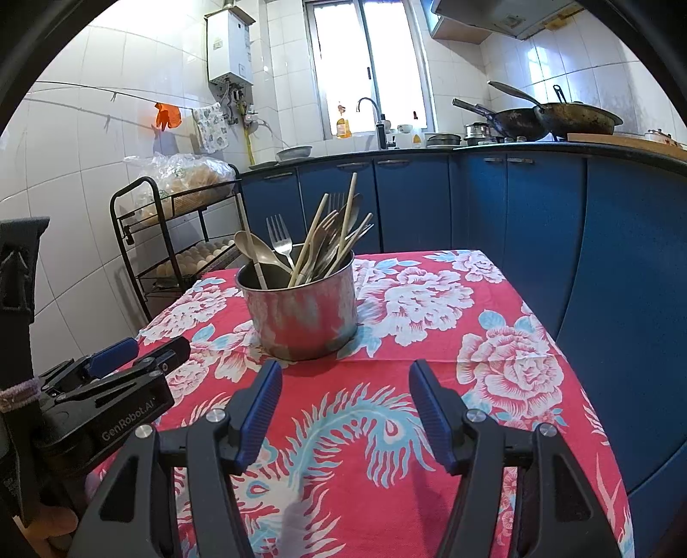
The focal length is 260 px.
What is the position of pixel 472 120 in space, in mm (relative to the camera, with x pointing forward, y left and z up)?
(1377, -908, 1254)

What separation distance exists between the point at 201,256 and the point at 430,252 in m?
0.655

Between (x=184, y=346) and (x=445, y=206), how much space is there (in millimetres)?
1326

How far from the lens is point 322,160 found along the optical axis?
1.167 meters

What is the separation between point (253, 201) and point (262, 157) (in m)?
0.436

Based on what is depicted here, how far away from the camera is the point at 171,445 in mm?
60

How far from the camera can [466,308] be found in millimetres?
289

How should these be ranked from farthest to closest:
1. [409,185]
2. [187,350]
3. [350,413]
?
[409,185]
[350,413]
[187,350]

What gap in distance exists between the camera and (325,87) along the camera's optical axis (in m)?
1.428

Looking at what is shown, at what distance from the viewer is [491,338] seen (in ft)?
0.775

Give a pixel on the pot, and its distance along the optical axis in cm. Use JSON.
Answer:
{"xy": [301, 313], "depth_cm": 22.3}

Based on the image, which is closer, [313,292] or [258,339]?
[313,292]

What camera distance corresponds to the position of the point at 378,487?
13.2 cm

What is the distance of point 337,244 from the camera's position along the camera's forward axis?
0.282 m

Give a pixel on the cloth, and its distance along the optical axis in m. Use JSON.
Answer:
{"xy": [430, 344], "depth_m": 0.247}

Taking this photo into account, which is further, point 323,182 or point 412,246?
point 412,246

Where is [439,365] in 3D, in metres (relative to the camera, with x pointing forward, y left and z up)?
(0.219, -0.085, -0.060)

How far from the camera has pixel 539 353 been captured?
20.2 centimetres

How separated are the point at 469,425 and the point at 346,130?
189.7 cm
